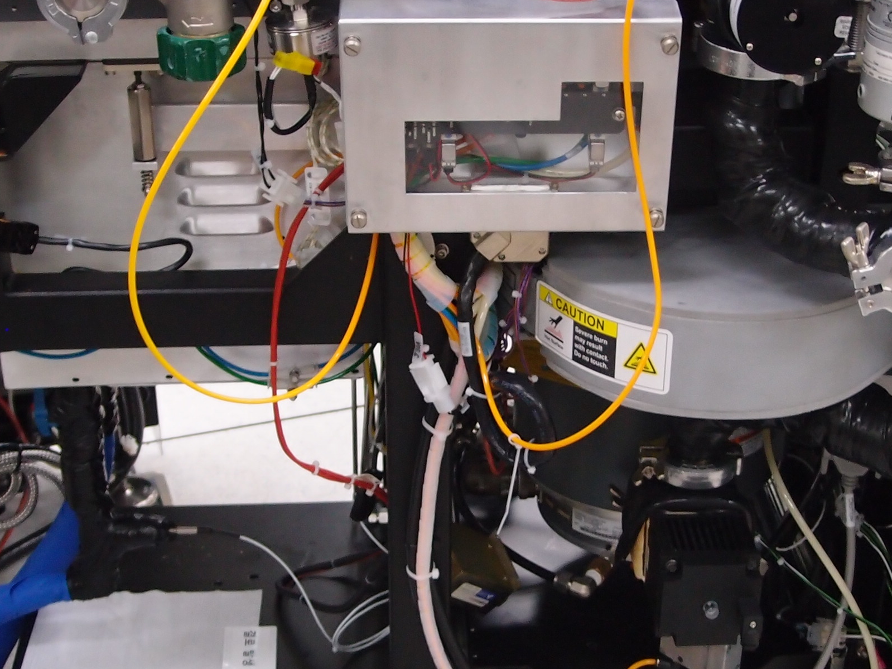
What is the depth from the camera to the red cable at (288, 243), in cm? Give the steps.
Opposite edges: (338, 165), (347, 487)
True size across the line of sight ≈ 25.5 cm
Apparent size = √((347 - 338)² + (487 - 165)²) = 322 px
Focal length ≈ 1650 px
Distance from the camera = focal length × true size / apparent size = 1650 × 25.5 / 322 = 130.7 cm
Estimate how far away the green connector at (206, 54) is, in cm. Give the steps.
Opposite edges: (156, 36), (242, 33)
True size across the line of sight ≈ 6.0 cm
Apparent size = √((242 - 156)² + (36 - 33)²) = 86 px
Distance from the camera = focal length × true size / apparent size = 1650 × 6.0 / 86 = 115.1 cm
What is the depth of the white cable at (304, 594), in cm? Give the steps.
Opposite edges: (238, 538), (387, 600)
True size across the line of sight ≈ 17.5 cm
Apparent size = √((387 - 238)² + (600 - 538)²) = 161 px
Distance from the camera = focal length × true size / apparent size = 1650 × 17.5 / 161 = 179.3 cm
